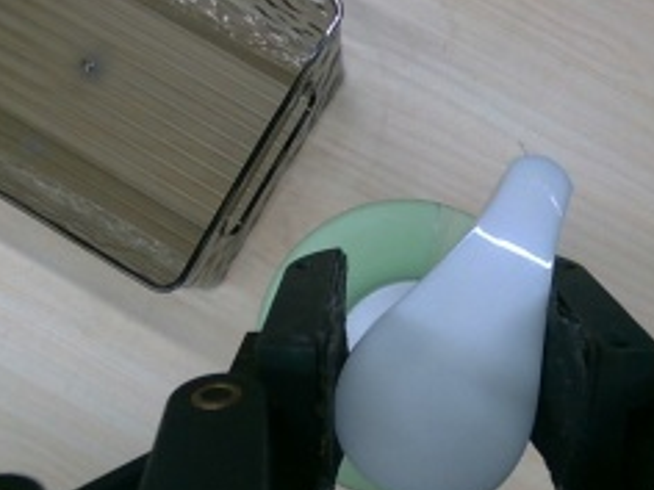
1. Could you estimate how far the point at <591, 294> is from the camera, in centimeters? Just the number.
8.7
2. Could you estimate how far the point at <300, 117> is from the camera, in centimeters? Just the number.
31.4
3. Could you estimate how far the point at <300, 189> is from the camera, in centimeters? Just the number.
34.5
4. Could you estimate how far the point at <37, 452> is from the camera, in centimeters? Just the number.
34.4
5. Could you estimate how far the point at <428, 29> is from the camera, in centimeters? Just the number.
34.7
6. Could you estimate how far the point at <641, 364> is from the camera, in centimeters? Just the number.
7.1
